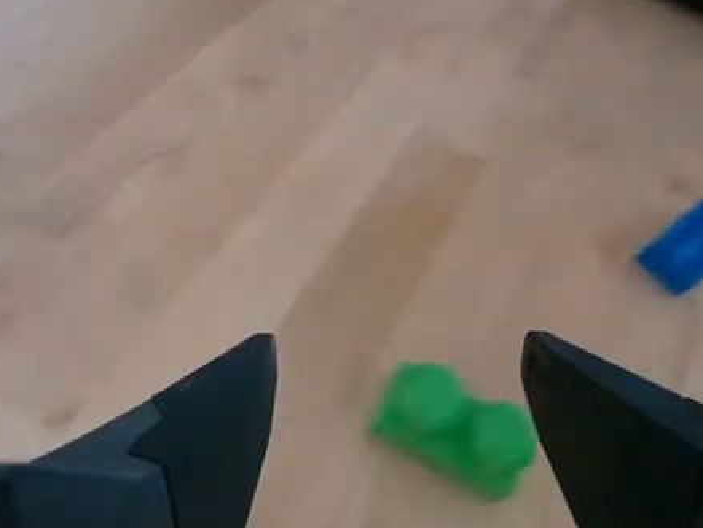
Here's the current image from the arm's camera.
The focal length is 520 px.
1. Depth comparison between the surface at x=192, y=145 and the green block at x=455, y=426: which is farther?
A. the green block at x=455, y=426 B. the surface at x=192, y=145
B. the surface at x=192, y=145
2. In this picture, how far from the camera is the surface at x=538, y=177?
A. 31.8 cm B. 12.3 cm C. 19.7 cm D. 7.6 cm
A. 31.8 cm
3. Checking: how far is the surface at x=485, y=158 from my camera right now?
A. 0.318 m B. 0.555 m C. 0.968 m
A. 0.318 m
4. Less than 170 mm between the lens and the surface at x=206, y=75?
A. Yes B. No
B. No
